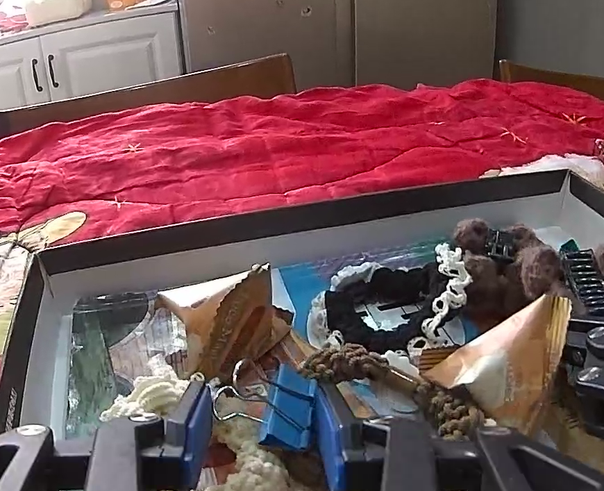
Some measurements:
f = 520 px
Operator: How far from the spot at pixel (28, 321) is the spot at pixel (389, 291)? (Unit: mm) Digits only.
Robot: 164
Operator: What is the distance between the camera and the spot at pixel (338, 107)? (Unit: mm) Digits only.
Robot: 505
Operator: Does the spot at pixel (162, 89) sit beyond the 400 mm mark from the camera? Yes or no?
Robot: yes
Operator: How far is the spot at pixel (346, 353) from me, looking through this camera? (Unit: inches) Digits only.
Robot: 7.5
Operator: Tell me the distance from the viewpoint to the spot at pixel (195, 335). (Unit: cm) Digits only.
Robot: 18.8
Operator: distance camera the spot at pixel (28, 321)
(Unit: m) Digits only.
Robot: 0.199
